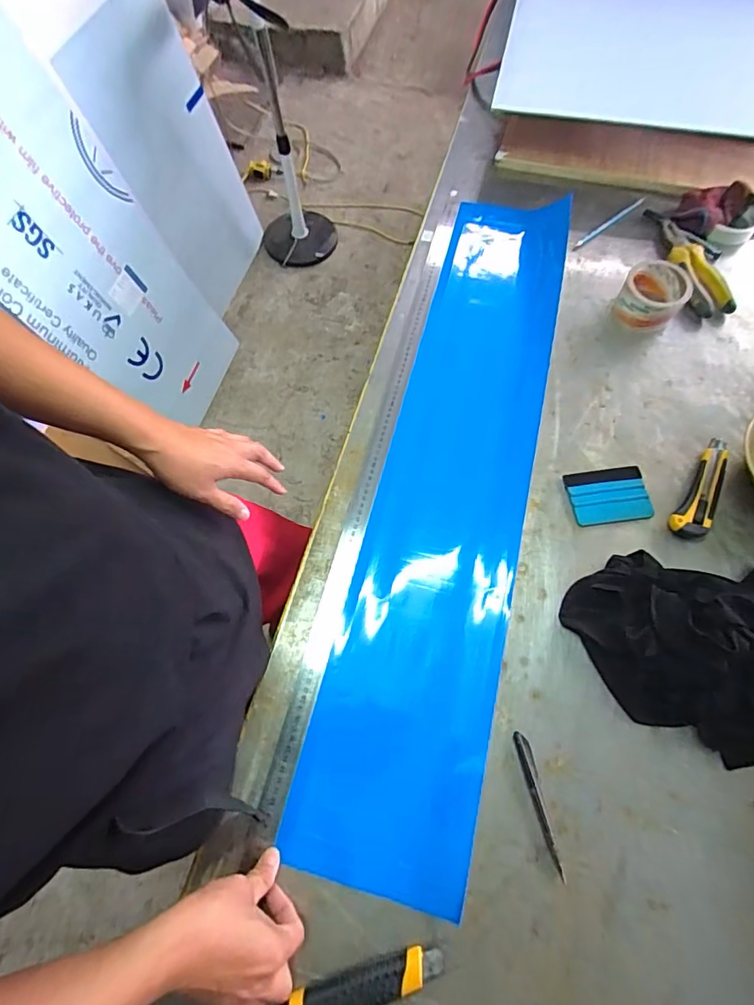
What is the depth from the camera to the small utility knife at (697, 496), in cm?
62.4
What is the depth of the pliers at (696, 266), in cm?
76.0
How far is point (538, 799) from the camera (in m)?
0.49
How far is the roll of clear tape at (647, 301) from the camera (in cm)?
72.9
